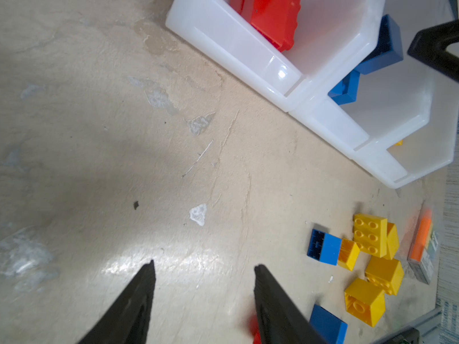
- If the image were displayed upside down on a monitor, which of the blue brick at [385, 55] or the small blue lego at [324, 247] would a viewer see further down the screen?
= the blue brick
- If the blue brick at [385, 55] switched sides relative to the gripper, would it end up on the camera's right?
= no
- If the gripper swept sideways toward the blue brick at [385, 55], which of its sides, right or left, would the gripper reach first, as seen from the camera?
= left
